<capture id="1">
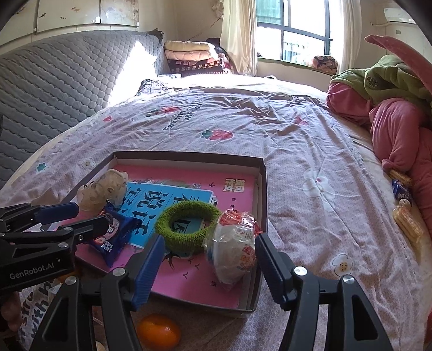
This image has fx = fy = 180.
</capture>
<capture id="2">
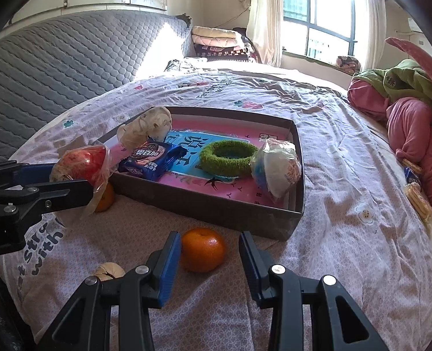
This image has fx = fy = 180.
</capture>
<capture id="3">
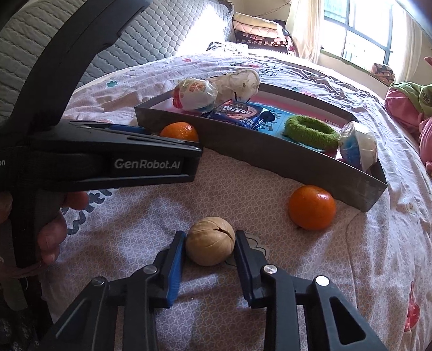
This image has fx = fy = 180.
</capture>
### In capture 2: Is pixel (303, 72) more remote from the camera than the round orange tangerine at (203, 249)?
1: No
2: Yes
2

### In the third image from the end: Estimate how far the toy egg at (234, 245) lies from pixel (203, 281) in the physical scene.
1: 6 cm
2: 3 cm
1

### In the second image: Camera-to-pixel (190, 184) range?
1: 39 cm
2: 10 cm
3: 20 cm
3

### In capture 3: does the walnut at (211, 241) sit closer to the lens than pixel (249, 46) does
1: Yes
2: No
1

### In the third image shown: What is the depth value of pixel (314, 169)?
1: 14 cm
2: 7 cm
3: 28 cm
1

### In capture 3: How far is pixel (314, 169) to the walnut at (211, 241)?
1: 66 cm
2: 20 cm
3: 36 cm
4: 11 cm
4

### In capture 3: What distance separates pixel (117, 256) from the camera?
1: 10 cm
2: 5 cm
1

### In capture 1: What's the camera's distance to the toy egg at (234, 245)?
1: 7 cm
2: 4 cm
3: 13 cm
3

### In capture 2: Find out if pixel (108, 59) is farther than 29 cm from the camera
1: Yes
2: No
1

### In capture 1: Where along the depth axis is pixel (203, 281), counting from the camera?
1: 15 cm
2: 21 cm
1

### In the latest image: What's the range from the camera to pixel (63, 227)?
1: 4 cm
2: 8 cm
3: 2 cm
2

